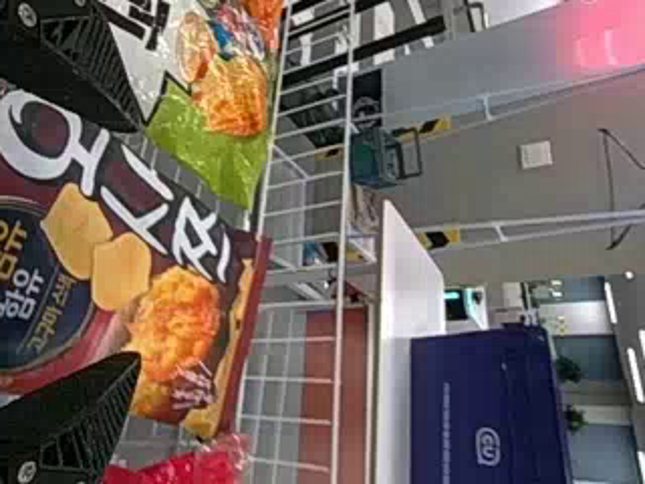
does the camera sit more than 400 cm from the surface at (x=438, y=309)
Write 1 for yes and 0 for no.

0

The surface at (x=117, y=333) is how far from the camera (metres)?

Its depth is about 0.212 m.

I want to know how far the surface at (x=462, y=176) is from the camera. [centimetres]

217.8 cm or so.

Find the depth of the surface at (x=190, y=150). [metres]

Looks like 0.316 m.

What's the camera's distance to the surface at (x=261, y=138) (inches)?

Roughly 14.4 in from the viewpoint.

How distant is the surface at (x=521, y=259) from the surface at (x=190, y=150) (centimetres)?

It comes to 233.9 cm.

